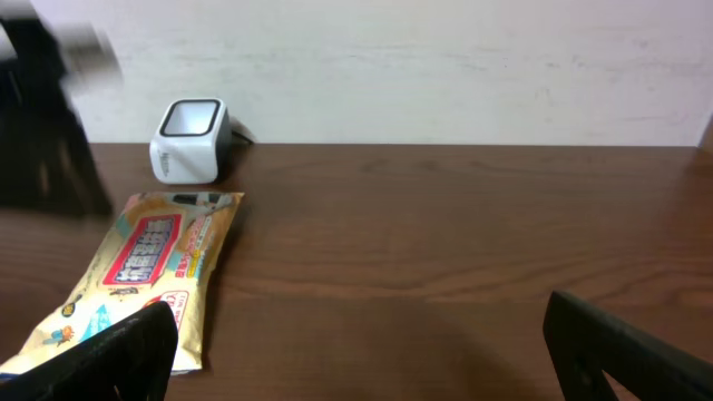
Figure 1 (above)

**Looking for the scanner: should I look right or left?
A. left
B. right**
A

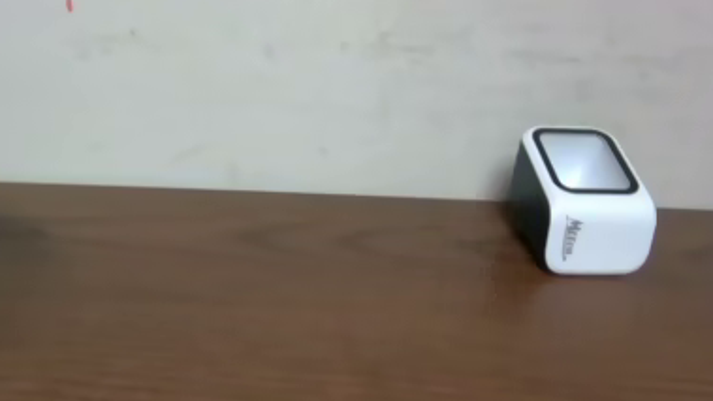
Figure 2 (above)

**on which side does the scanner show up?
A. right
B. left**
A

